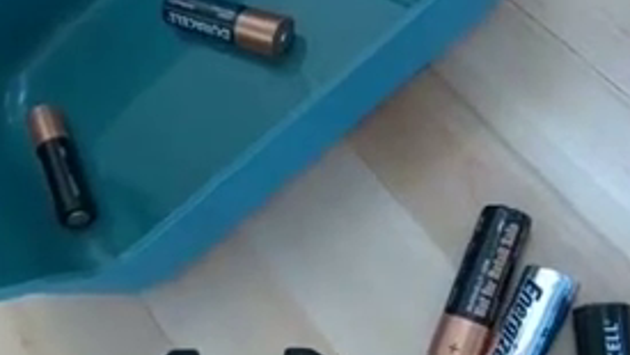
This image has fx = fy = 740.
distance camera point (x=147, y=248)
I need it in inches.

Looks like 8.1 in.

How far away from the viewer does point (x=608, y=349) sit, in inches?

About 8.0 in.

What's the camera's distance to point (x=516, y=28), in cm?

Looks like 24.9 cm.

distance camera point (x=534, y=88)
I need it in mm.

Approximately 241 mm.

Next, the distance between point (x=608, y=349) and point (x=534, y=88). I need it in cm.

About 8.0 cm.

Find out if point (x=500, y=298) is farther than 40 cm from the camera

Nope.

